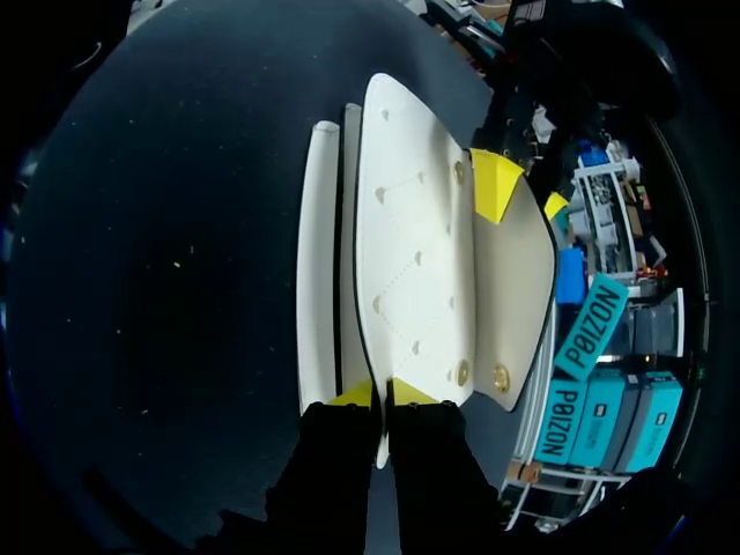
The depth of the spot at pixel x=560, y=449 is 583 millimeters.
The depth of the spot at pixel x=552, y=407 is 651 millimeters.
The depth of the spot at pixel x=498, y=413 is 308 millimeters.
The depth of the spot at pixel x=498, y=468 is 339 millimeters.
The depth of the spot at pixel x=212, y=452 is 81 millimeters.
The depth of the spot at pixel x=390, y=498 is 157 millimeters.
